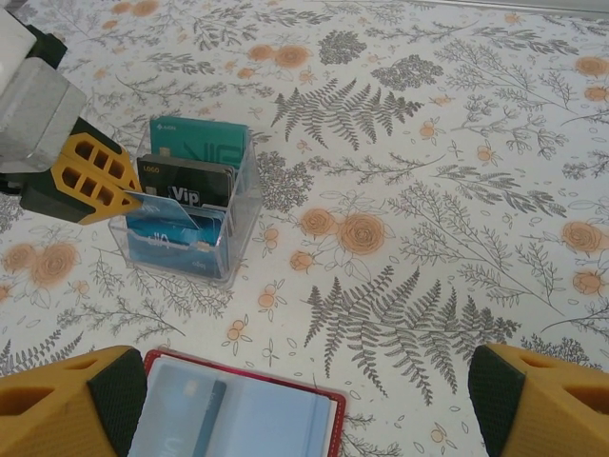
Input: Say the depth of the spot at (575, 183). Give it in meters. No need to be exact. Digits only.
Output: 0.32
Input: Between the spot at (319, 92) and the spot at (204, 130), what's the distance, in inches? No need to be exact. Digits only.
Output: 6
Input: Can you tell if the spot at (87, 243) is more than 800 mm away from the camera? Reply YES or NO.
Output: NO.
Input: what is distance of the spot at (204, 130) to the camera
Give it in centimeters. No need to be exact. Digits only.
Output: 32
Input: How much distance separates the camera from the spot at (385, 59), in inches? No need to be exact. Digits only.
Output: 17
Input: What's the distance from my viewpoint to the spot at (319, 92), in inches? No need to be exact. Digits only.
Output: 16
